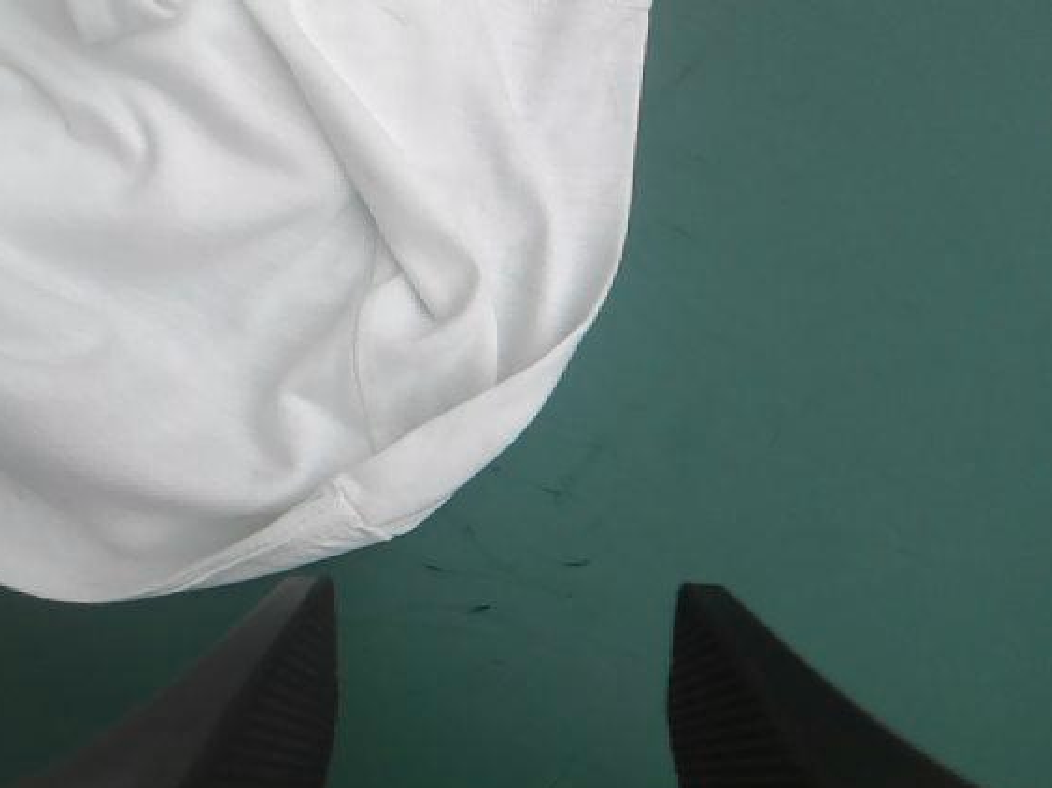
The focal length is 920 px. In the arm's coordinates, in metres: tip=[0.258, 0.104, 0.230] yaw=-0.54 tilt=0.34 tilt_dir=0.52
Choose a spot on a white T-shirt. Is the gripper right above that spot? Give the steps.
White T-shirt: at (255, 266)
Spot straight below the gripper: (416, 490)
Gap right in the image ≈ -0.044 m
Gap up in the image ≈ 0.060 m
Image right, in the arm's axes = (cos(yaw), sin(yaw)) = (cos(-0.54), sin(-0.54)) = (0.858, -0.514)
Image up, in the arm's axes = (-sin(yaw), cos(yaw)) = (0.514, 0.858)
Move = gap right * image right + gap up * image up = -0.044 * (0.858, -0.514) + 0.060 * (0.514, 0.858) = (-0.007, 0.074) m
New position = tip + move = (0.258, 0.104) + (-0.007, 0.074) = (0.251, 0.178) m
Length of the move = sqrt((-0.007)^2 + 0.074^2) = 0.074 m
Lined up (within 0.02 m)? 0.074 >= 0.02, so no
